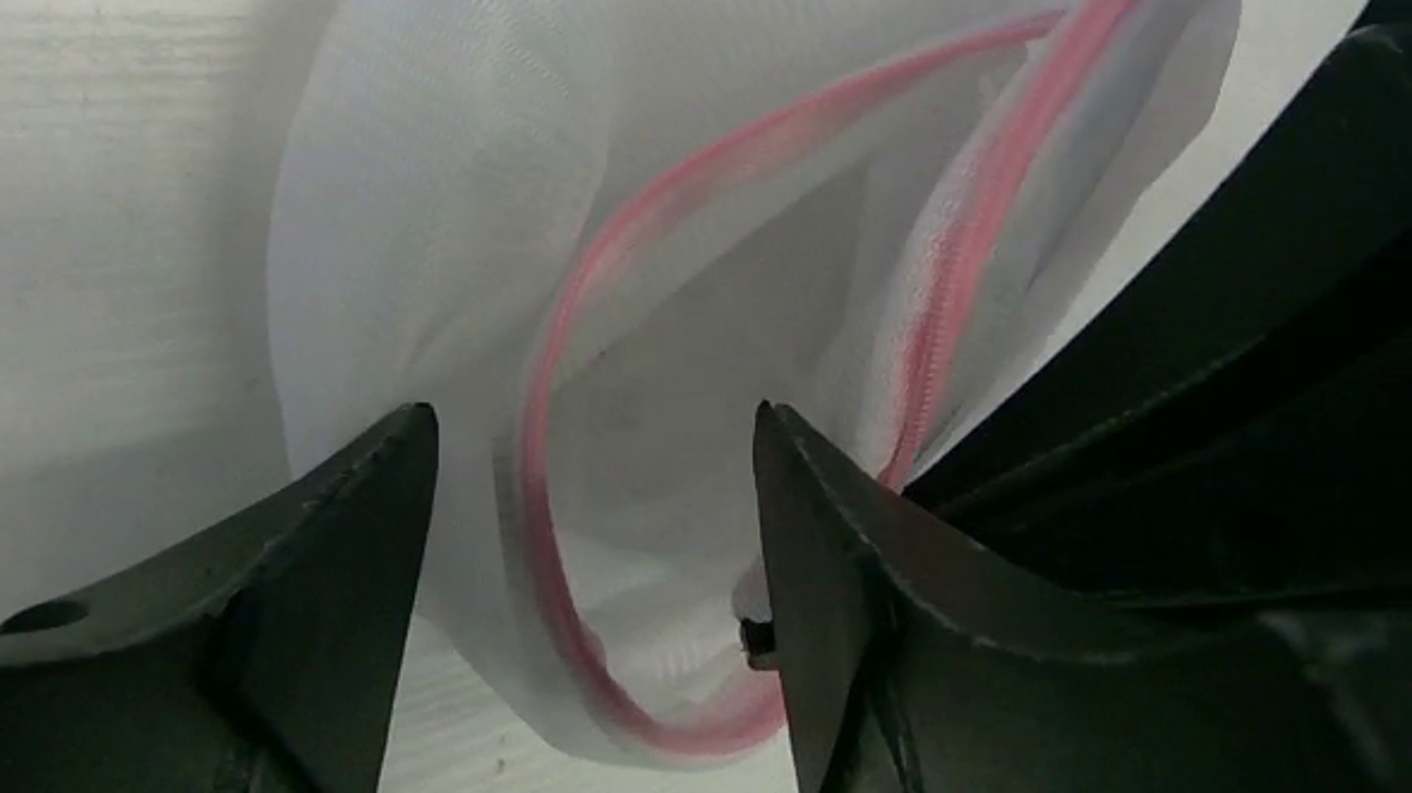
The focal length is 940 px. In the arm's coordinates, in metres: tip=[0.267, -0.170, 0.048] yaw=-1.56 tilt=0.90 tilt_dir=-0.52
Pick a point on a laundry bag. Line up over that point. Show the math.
Laundry bag: pixel (717, 104)
Spot straight below the gripper: (514, 378)
Offset right in the image ≈ 0.049 m
Offset up in the image ≈ 0.053 m
Image right, in the arm's axes = (cos(yaw), sin(yaw)) = (cos(-1.56), sin(-1.56)) = (0.011, -1.000)
Image up, in the arm's axes = (-sin(yaw), cos(yaw)) = (1.000, 0.011)
Move = offset right × image right + offset up × image up = 0.049 × (0.011, -1.000) + 0.053 × (1.000, 0.011) = (0.054, -0.048) m
New position = tip + move = (0.267, -0.170) + (0.054, -0.048) = (0.321, -0.218) m
Length of the move = √(0.054² + (-0.048)²) = 0.072 m
Lined up already (within 0.02 m)? 0.072 ≥ 0.02, so no
